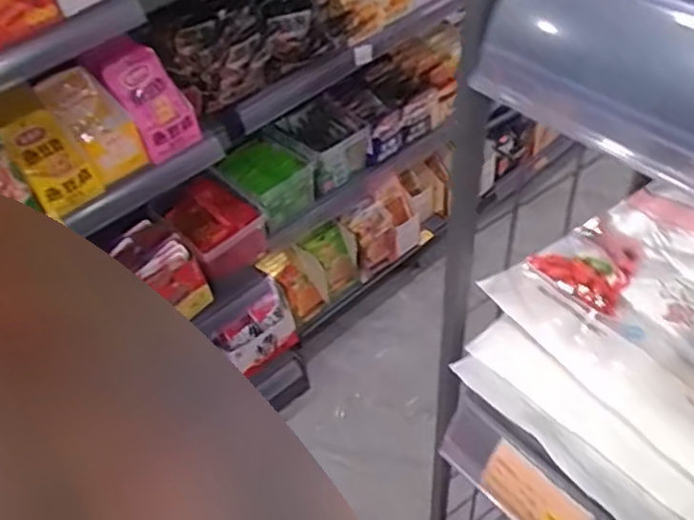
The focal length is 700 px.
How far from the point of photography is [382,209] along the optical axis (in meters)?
1.75

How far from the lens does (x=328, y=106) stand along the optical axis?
5.387 feet

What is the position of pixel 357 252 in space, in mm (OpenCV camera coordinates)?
(25, -18, 1724)

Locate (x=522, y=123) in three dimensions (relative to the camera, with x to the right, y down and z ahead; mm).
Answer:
(488, -379, 1950)

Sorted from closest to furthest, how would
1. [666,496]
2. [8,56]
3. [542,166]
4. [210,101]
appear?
[666,496] → [8,56] → [210,101] → [542,166]

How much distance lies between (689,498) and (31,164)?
3.319 ft

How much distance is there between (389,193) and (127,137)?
80.0 centimetres

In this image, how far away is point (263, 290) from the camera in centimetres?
149.4

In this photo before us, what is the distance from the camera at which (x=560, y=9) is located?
182 millimetres

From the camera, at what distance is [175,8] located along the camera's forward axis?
41.59 inches

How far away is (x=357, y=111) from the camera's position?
1.66 m

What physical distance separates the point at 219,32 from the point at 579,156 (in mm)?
1372

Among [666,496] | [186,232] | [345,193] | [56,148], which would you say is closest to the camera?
[666,496]

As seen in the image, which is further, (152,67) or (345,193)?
(345,193)

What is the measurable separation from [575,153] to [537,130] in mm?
238

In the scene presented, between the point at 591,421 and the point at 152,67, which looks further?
the point at 152,67

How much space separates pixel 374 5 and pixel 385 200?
20.41 inches

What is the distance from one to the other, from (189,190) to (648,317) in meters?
1.21

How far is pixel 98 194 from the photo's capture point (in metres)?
1.08

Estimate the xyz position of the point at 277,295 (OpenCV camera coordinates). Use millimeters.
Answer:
(-152, 78, 1543)

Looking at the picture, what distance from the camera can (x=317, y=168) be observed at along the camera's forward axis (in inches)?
58.31

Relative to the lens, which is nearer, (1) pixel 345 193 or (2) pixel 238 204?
(2) pixel 238 204

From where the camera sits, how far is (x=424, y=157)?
177.8cm
